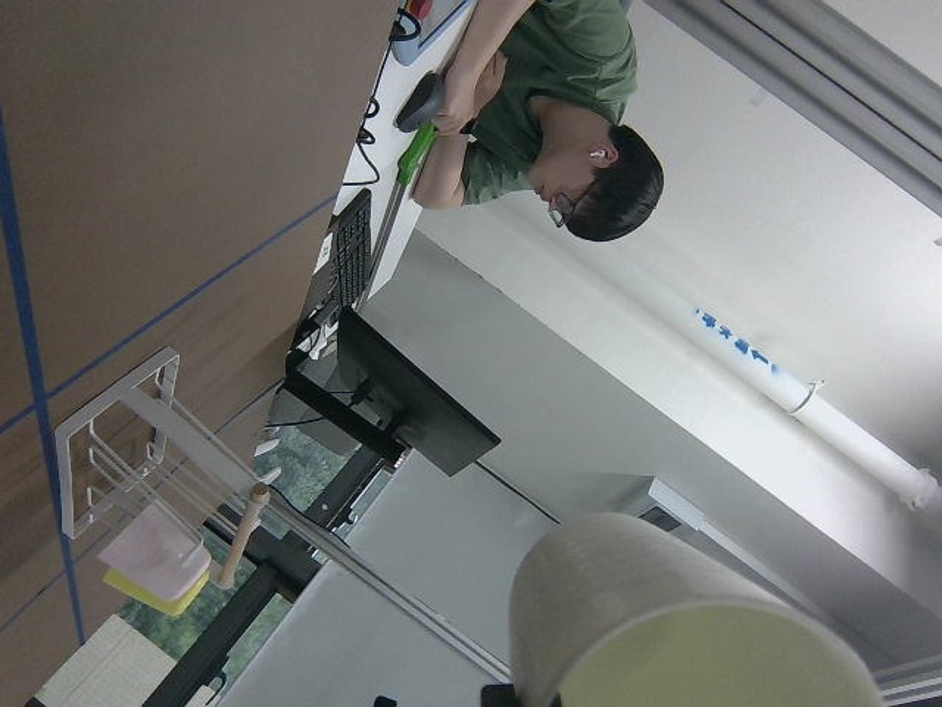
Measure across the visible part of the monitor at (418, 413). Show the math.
Physical span ≈ 31.2 cm
Endpoints: (338, 343), (473, 461)
Span in the image = √((473 − 338)² + (461 − 343)²) = 179 px
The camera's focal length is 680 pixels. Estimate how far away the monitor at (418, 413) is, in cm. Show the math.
Distance = focal length × physical span / span in the image = 680 × 31.2 / 179 = 118.5 cm
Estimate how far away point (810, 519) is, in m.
2.43
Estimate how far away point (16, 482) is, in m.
0.59
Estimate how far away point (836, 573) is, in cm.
252.3
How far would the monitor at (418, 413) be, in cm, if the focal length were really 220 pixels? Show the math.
Distance = focal length × physical span / span in the image = 220 × 31.2 / 179 = 38.3 cm
